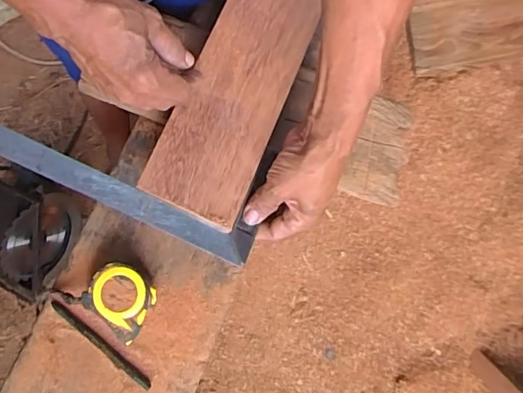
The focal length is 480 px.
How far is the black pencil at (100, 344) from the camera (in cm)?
51.0
